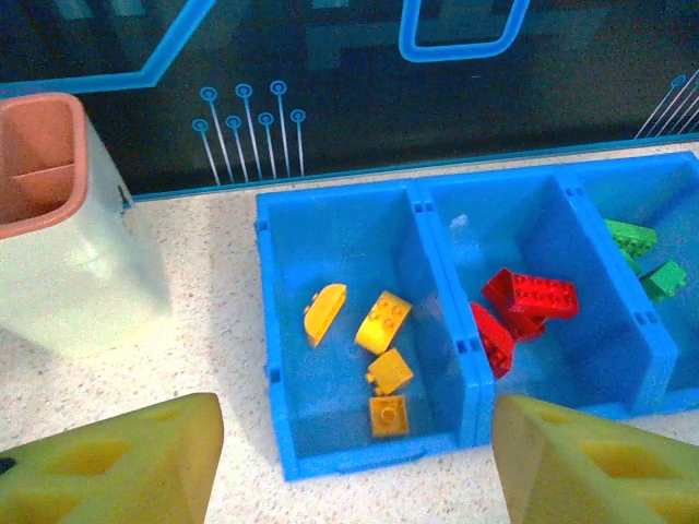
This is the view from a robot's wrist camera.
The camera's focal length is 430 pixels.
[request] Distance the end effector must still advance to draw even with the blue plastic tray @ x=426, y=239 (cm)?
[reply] 28 cm
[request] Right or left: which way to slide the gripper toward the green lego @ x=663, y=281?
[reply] right
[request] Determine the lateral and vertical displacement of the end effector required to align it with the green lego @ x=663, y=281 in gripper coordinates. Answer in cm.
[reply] right by 29 cm; down by 12 cm
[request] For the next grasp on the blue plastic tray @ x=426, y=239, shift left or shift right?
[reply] right
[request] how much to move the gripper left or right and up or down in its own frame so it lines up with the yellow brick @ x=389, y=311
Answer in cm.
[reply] right by 3 cm; down by 16 cm
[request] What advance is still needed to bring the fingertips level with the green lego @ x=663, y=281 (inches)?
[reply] 11 in
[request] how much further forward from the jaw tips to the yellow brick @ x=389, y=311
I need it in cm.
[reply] 28 cm
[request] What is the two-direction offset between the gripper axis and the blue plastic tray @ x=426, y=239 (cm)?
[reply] right by 6 cm; down by 8 cm
